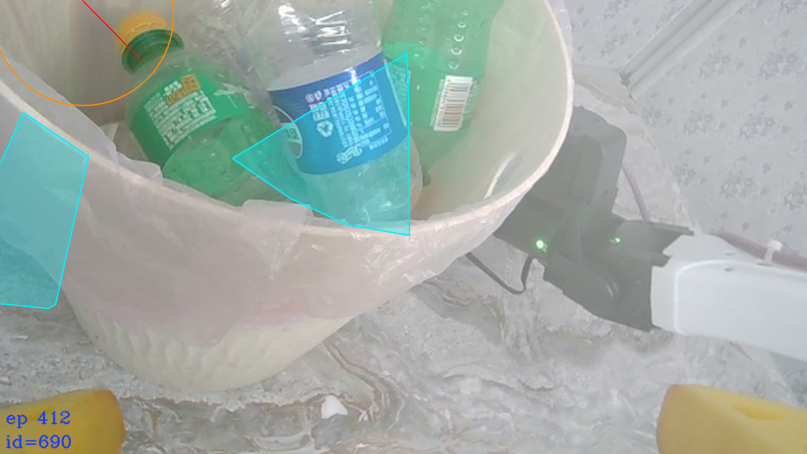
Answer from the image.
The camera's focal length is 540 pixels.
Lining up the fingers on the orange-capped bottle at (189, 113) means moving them 9 cm left and 1 cm up.
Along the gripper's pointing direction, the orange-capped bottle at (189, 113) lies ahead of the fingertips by 16 cm.
